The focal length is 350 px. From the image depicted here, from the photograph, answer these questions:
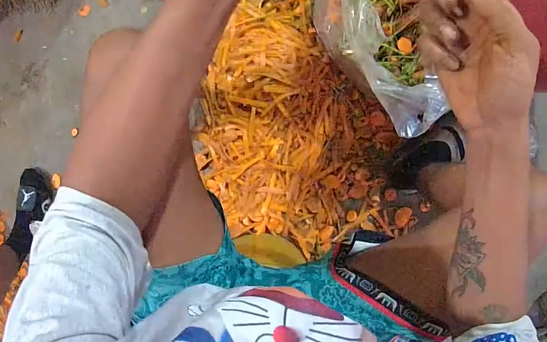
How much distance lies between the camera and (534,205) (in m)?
0.317

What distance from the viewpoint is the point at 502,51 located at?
0.628 ft

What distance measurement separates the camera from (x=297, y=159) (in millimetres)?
814

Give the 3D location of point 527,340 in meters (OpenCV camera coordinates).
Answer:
(0.248, 0.168, 0.247)

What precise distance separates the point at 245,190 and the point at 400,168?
0.386m

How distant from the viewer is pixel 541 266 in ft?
2.988

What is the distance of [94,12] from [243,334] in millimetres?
884

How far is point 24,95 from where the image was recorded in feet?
2.600

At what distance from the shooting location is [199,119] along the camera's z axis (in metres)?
0.813

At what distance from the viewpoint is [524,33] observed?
18.3 cm

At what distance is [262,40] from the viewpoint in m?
0.720

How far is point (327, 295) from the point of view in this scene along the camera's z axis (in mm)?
439

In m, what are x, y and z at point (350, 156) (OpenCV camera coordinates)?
(0.186, -0.035, 0.826)

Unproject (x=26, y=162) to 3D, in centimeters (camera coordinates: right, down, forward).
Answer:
(-69.4, -2.9, 79.5)
